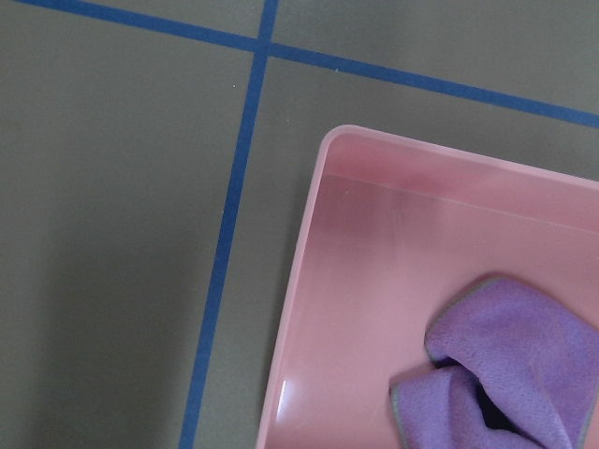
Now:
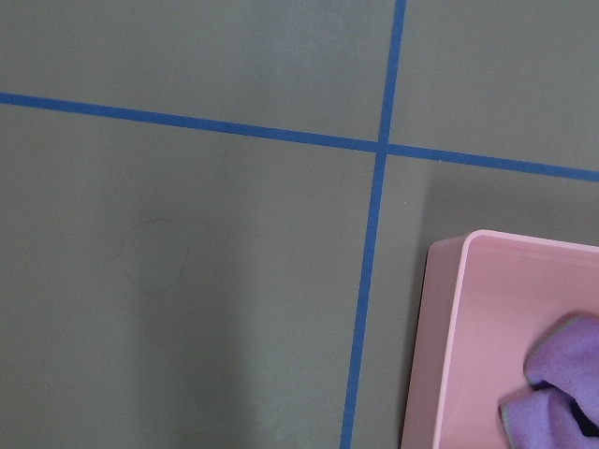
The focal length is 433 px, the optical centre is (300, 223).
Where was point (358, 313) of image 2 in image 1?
[218, 258]
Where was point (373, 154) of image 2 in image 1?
[251, 54]
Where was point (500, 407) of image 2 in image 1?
[390, 388]
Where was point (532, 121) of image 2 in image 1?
[456, 30]
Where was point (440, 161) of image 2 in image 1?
[336, 70]
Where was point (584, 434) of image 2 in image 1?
[487, 425]
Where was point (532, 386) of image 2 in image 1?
[433, 363]
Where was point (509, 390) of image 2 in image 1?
[405, 366]
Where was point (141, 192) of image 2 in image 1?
out of view
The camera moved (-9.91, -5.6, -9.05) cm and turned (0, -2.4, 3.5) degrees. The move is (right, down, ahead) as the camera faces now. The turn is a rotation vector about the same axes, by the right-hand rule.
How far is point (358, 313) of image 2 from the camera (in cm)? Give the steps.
Match in image 1: (218, 258)
Lens distortion: small
With the camera's turn undone = (218, 258) rotated by (0, 2.4, -3.5) degrees = (239, 262)
Disparity in x = 239 - 358 = -119 px
Pixels from centre = 239 - 300 = -61 px
Depth = (focal length · move right - pixels from centre · move ahead) / disparity = (433 · (-9.91) - (-61) · (-9.05)) / (-119) = (-4291.03 - 552.05) / (-119) = -4843.08 / (-119) = 40.7 cm
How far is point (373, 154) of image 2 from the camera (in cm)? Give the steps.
Match in image 1: (251, 54)
Lens distortion: small
With the camera's turn undone = (251, 54) rotated by (0, 2.4, -3.5) degrees = (259, 57)
Disparity in x = 259 - 373 = -114 px
Pixels from centre = 259 - 300 = -41 px
Depth = (focal length · move right - pixels from centre · move ahead) / disparity = (433 · (-9.91) - (-41) · (-9.05)) / (-114) = (-4291.03 - 371.05) / (-114) = -4662.08 / (-114) = 40.9 cm
